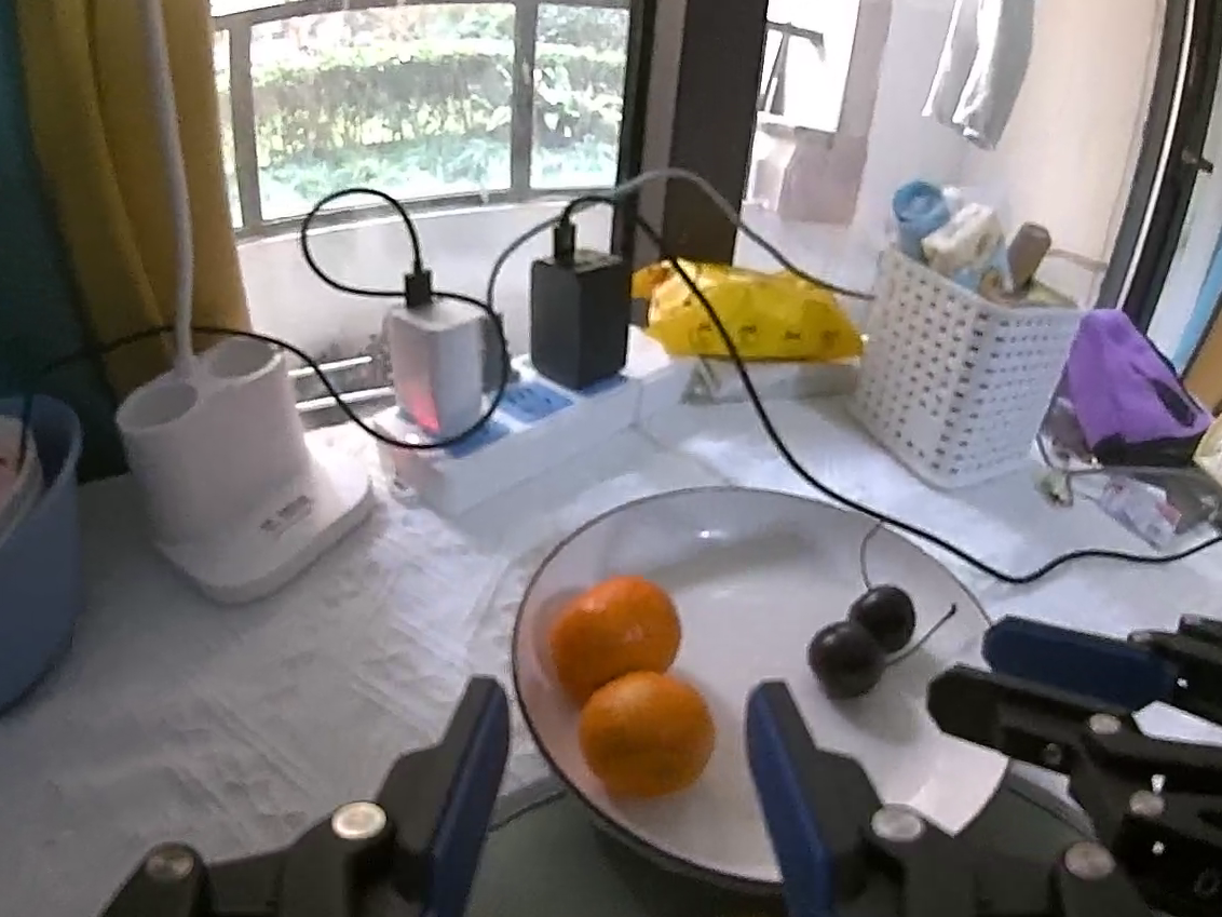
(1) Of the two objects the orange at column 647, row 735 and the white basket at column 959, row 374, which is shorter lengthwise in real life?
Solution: The orange.
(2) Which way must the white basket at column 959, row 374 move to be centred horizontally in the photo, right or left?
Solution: Left.
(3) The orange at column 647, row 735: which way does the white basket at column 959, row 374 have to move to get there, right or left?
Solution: Left.
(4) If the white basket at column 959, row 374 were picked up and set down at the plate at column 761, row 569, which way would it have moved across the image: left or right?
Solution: Left.
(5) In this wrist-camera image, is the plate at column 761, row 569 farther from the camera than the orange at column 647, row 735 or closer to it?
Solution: Farther.
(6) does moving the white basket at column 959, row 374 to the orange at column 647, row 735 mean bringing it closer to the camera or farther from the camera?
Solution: Closer.
